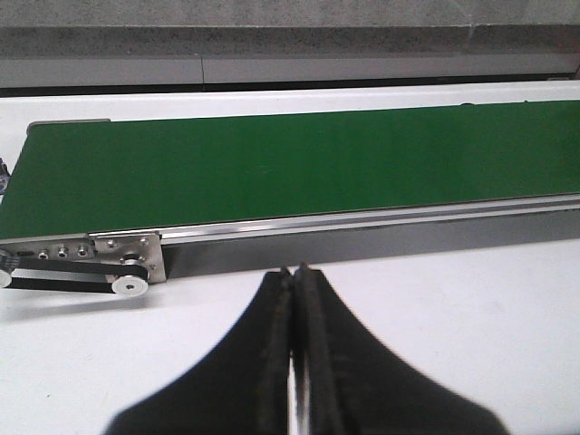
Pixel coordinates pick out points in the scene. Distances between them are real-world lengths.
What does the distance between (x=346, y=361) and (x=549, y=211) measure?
17.14 inches

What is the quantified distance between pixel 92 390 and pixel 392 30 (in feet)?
1.771

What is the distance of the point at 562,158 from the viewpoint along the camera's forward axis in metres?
0.454

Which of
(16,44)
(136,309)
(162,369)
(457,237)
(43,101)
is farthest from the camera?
(43,101)

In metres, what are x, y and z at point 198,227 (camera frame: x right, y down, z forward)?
(-0.076, 0.025, 0.368)

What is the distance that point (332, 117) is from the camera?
1.591ft

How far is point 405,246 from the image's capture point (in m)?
0.455

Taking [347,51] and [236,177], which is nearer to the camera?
[236,177]

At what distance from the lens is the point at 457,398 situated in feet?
0.207

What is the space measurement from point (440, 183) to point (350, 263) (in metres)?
0.115

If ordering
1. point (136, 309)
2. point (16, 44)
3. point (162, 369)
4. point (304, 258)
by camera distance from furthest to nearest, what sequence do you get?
point (16, 44) → point (304, 258) → point (136, 309) → point (162, 369)

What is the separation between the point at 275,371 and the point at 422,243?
40.9cm

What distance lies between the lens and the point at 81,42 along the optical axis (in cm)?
55.5

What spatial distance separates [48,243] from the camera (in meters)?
0.345

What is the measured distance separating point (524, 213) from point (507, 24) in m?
0.328

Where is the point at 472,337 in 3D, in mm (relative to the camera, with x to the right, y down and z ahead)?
(156, 121, 385)

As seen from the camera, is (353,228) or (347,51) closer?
(353,228)

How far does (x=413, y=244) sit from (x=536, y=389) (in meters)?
0.161

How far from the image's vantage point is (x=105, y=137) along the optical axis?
0.439m

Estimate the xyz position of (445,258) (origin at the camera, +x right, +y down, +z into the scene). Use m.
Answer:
(0.154, 0.061, 0.446)

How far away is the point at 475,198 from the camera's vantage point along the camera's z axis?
16.05 inches

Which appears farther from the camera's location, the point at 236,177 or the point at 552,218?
the point at 552,218

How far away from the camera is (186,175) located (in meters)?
0.408
